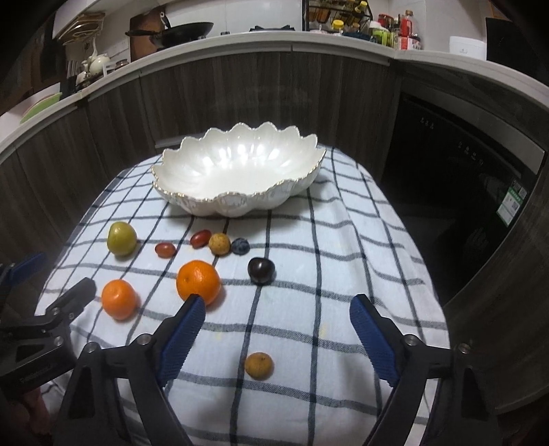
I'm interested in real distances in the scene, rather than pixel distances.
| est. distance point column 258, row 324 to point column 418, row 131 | 690 millimetres |
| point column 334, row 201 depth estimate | 299 millimetres |
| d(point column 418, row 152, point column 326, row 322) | 624 millimetres |
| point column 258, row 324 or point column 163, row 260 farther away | Point column 163, row 260 |
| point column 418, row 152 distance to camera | 518 millimetres |
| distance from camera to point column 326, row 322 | 184 millimetres |
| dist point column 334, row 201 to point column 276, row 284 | 154 millimetres |
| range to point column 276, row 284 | 218 millimetres |
